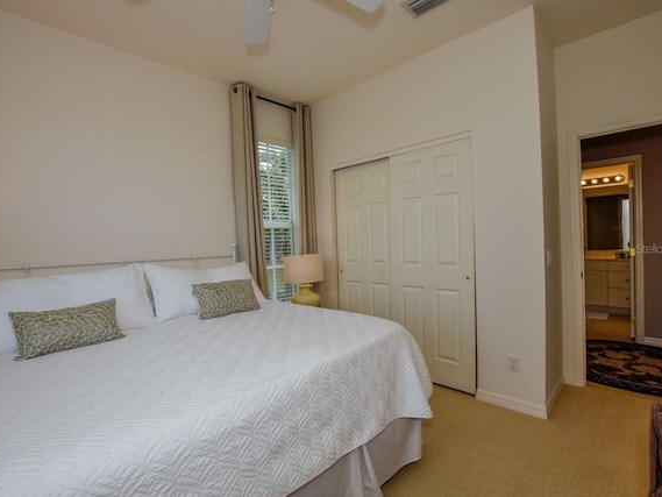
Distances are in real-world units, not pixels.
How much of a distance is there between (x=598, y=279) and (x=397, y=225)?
4254 millimetres

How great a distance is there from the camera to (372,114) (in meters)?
3.20

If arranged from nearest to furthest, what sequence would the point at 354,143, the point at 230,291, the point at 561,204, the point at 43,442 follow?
the point at 43,442, the point at 230,291, the point at 561,204, the point at 354,143

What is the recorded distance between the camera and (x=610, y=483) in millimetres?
1709

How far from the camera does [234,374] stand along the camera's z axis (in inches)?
50.1

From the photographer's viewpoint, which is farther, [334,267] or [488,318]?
[334,267]

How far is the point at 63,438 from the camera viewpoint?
875 millimetres

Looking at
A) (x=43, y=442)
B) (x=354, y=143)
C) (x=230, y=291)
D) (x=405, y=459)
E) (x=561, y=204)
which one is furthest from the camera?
(x=354, y=143)

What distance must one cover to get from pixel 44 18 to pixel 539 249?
358 cm

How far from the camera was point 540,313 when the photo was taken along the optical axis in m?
2.32

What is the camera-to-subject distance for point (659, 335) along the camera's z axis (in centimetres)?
370

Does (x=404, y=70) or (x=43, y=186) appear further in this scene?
(x=404, y=70)

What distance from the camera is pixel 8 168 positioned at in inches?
79.2

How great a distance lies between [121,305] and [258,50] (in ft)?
6.97

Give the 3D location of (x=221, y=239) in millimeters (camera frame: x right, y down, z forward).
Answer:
(-1024, -89, 3100)

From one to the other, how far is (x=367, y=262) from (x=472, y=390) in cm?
141

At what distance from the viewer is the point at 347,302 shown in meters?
3.57

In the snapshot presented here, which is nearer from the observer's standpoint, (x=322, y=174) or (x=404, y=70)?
(x=404, y=70)

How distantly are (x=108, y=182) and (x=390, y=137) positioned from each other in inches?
91.5

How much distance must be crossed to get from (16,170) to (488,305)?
3320 millimetres

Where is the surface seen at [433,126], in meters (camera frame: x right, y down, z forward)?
(0.83, -1.00, 2.79)

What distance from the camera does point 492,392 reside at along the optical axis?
8.38 feet

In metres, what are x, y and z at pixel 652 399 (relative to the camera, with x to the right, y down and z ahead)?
(2.33, 1.10, 2.53)
